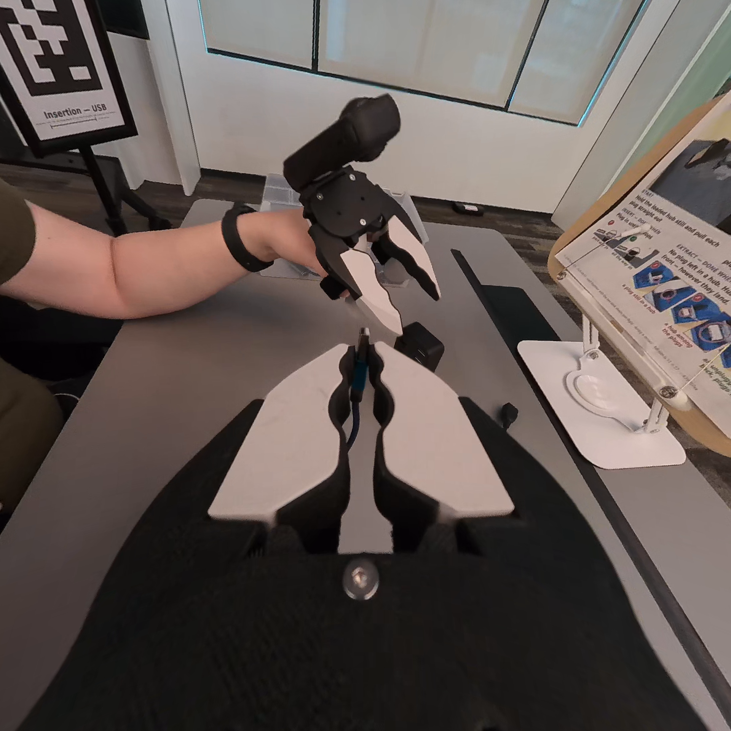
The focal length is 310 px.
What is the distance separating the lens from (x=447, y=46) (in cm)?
219.1

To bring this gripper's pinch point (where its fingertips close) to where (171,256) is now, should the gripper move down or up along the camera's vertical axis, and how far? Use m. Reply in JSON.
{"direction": "up", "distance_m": 0.122}

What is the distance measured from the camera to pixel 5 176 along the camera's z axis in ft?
6.722

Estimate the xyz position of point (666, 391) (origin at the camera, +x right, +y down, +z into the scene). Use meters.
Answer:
(0.285, 0.025, 0.290)

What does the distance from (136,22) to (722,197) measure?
1518 millimetres

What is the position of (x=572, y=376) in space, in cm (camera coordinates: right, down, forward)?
(32.3, 1.8, 47.8)

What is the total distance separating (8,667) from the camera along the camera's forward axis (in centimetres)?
20.7

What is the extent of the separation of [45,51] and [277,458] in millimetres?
970

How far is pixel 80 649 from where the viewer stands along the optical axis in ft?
0.151

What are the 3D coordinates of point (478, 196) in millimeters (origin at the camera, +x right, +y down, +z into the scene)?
(1077, -1615, 2927)

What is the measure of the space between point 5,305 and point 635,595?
92.7 centimetres

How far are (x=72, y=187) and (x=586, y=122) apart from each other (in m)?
3.994

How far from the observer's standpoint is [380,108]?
0.644ft

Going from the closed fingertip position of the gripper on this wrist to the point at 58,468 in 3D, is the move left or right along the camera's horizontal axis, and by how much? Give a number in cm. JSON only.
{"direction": "left", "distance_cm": 29.0}

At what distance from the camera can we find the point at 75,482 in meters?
0.285

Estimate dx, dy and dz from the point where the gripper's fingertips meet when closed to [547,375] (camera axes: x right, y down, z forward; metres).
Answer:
(0.285, 0.023, 0.334)

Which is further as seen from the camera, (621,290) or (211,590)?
(621,290)

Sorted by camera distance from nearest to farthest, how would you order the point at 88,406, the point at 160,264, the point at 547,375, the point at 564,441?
the point at 88,406 < the point at 160,264 < the point at 564,441 < the point at 547,375

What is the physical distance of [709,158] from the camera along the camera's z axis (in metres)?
0.314

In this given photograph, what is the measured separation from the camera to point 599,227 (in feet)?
1.301

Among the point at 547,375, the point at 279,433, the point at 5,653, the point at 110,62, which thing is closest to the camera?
the point at 279,433

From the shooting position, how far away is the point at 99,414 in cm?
33.1

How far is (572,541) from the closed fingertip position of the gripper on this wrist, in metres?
0.104

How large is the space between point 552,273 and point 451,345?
17.2cm

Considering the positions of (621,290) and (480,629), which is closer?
(480,629)

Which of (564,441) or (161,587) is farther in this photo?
(564,441)

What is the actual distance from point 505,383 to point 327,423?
43.2 cm
